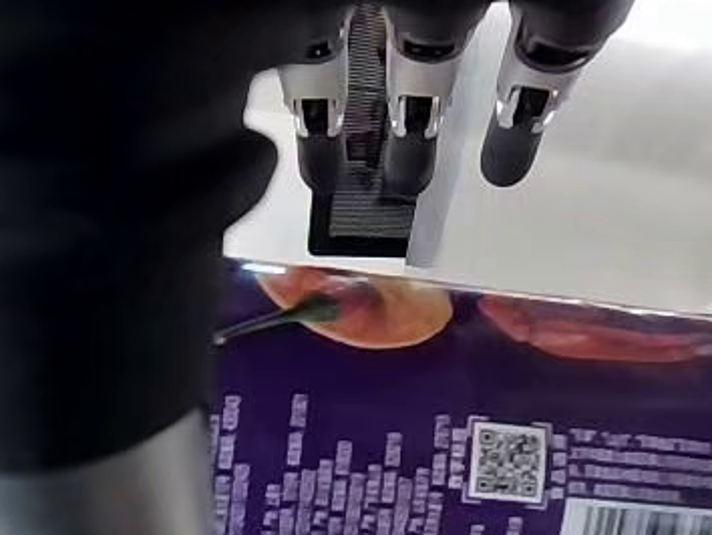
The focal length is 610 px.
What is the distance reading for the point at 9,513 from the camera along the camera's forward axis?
0.065 metres

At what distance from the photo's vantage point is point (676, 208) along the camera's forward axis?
0.232 meters

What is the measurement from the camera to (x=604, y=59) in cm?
26.9

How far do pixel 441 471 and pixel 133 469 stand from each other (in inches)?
2.59

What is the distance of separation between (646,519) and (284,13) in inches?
4.90

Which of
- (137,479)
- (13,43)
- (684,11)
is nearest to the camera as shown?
(13,43)

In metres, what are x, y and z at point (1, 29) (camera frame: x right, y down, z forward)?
(-0.026, -0.018, 0.045)

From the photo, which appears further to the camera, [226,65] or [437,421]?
[437,421]

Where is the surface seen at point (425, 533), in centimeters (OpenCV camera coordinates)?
(1.3, 5.2, 11.5)

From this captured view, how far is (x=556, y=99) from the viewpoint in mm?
145

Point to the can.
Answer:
(497, 481)

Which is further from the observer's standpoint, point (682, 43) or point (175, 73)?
point (682, 43)

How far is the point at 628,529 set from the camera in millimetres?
128

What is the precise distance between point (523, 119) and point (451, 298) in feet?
0.158

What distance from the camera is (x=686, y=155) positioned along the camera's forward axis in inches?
8.93

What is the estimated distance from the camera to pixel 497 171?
0.630ft

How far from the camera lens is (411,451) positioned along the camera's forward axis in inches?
4.50
